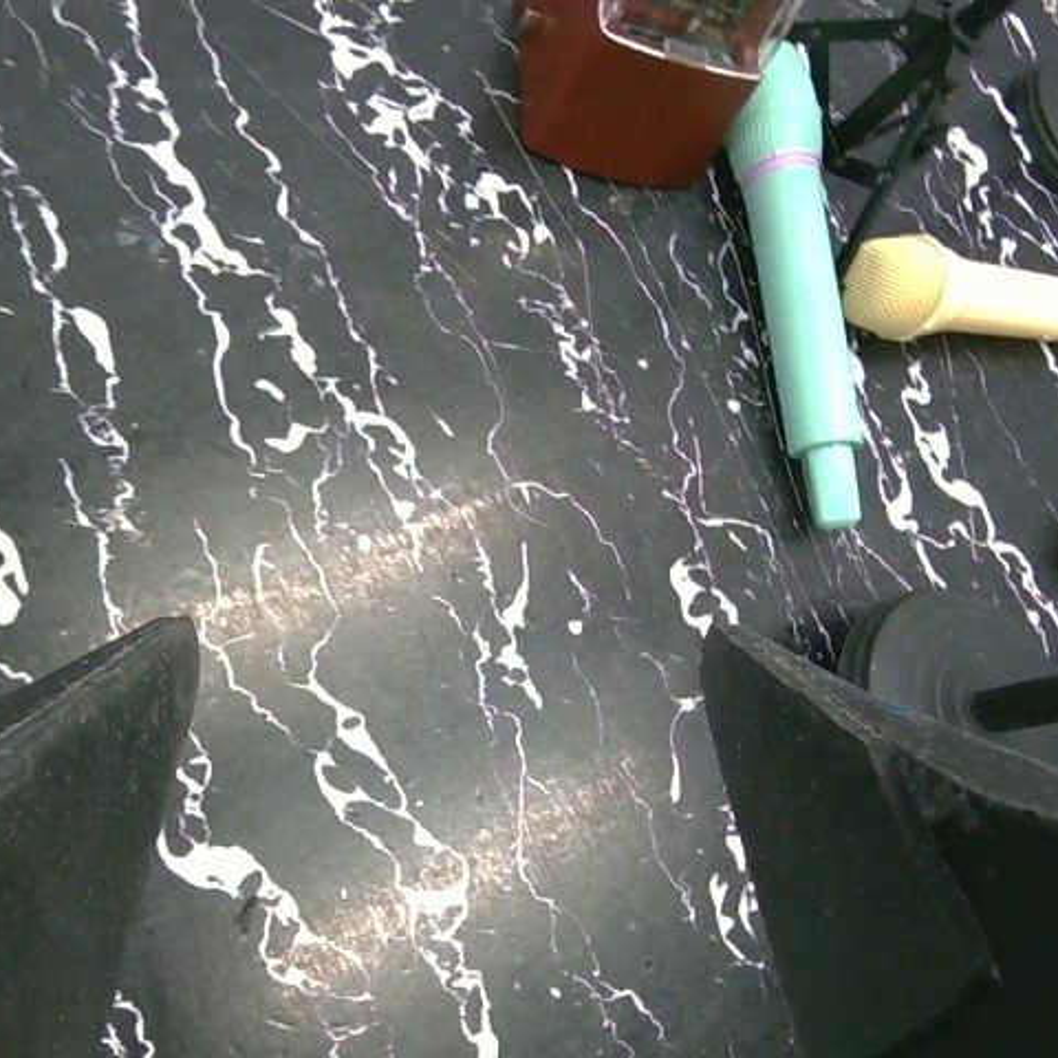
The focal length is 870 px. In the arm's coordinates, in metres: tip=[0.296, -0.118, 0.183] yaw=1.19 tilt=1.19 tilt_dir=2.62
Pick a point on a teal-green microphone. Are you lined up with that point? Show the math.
Teal-green microphone: pixel (776, 133)
Where the gripper would land, going straight down: (292, 719)
Offset right in the picture ≈ 0.200 m
Offset up in the picture ≈ 0.271 m
Picture right, in the arm's axes = (cos(yaw), sin(yaw)) = (cos(1.19), sin(1.19)) = (0.372, 0.928)
Picture up, in the arm's axes = (-sin(yaw), cos(yaw)) = (-0.928, 0.372)
Move = offset right * picture right + offset up * picture up = 0.200 * (0.372, 0.928) + 0.271 * (-0.928, 0.372) = (-0.177, 0.286) m
Target = tip + move = (0.296, -0.118) + (-0.177, 0.286) = (0.119, 0.168) m
Distance to move = sqrt((-0.177)^2 + 0.286^2) = 0.336 m
Lined up (within 0.02 m)? 0.336 >= 0.02, so no
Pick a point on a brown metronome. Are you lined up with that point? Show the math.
Brown metronome: pixel (635, 87)
Where the gripper would land, going straight down: (292, 719)
Offset right in the picture ≈ 0.117 m
Offset up in the picture ≈ 0.258 m
Picture right, in the arm's axes = (cos(yaw), sin(yaw)) = (cos(1.19), sin(1.19)) = (0.372, 0.928)
Picture up, in the arm's axes = (-sin(yaw), cos(yaw)) = (-0.928, 0.372)
Move = offset right * picture right + offset up * picture up = 0.117 * (0.372, 0.928) + 0.258 * (-0.928, 0.372) = (-0.196, 0.205) m
Target = tip + move = (0.296, -0.118) + (-0.196, 0.205) = (0.100, 0.087) m
Distance to move = sqrt((-0.196)^2 + 0.205^2) = 0.284 m
Lined up (within 0.02 m)? 0.284 >= 0.02, so no
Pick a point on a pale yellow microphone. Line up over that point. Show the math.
Pale yellow microphone: pixel (909, 287)
Where the gripper would land, going straight down: (292, 719)
Offset right in the picture ≈ 0.263 m
Offset up in the picture ≈ 0.200 m
Picture right, in the arm's axes = (cos(yaw), sin(yaw)) = (cos(1.19), sin(1.19)) = (0.372, 0.928)
Picture up, in the arm's axes = (-sin(yaw), cos(yaw)) = (-0.928, 0.372)
Move = offset right * picture right + offset up * picture up = 0.263 * (0.372, 0.928) + 0.200 * (-0.928, 0.372) = (-0.088, 0.318) m
Target = tip + move = (0.296, -0.118) + (-0.088, 0.318) = (0.208, 0.200) m
Distance to move = sqrt((-0.088)^2 + 0.318^2) = 0.330 m
Already lined up (within 0.02 m)? 0.330 >= 0.02, so no
